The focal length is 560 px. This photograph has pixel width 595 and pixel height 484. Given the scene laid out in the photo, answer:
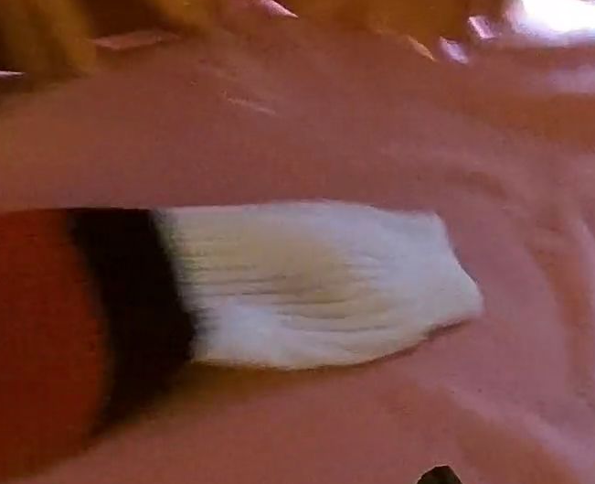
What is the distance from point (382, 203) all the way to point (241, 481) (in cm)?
16.4

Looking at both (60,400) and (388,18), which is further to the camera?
(388,18)

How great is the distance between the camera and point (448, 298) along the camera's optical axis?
0.797 feet

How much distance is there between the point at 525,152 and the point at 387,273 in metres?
0.164

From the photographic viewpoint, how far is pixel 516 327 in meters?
0.243

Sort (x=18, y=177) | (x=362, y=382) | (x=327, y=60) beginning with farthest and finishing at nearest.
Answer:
(x=327, y=60) → (x=18, y=177) → (x=362, y=382)

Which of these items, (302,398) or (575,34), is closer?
(302,398)

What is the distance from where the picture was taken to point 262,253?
0.778 ft

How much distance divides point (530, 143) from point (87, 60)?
11.88 inches

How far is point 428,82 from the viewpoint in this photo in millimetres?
390

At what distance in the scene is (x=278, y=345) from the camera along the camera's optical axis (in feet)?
0.695

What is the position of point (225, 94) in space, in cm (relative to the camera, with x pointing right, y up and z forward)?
(-4.3, 9.5, 35.2)

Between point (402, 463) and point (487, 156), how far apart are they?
0.208 metres

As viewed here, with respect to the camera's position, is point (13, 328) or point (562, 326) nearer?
point (13, 328)

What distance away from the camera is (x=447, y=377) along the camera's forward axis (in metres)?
0.221

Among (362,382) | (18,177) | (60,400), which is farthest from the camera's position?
(18,177)

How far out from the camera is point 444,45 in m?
0.436

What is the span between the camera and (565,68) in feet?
1.308

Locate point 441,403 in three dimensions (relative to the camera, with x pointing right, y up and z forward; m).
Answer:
(0.058, -0.061, 0.212)

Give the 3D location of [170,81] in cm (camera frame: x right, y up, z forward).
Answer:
(-8.0, 10.7, 35.8)

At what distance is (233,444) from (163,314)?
0.057 meters

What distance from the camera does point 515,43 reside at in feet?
1.425

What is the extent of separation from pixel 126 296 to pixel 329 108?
194 millimetres
